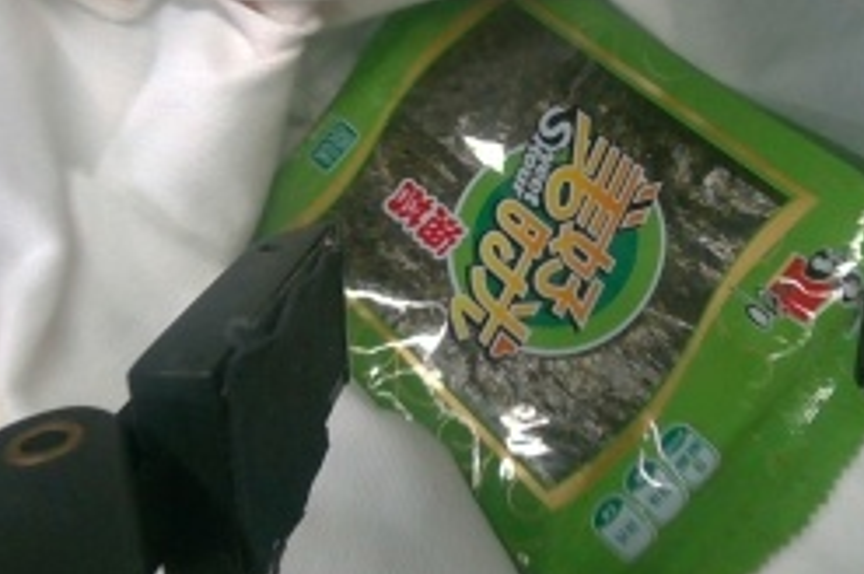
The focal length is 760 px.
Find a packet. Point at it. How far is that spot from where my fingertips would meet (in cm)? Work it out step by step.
Where the fingertips would meet: at (596, 284), depth ≈ 11.2 cm
Packet: at (606, 232), depth ≈ 17.2 cm
Forward = object depth − fingertip depth = 17.2 − 11.2 = 6.0 cm
Right of the fingertips ≈ 0.7 cm
Down from the fingertips ≈ -0.7 cm
Total distance = √(forward² + right² + down²) = √(6.0² + 0.7² + (-0.7)²) = 6.1 cm
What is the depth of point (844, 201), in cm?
15.7
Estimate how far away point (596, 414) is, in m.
0.16
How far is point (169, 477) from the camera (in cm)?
6.3
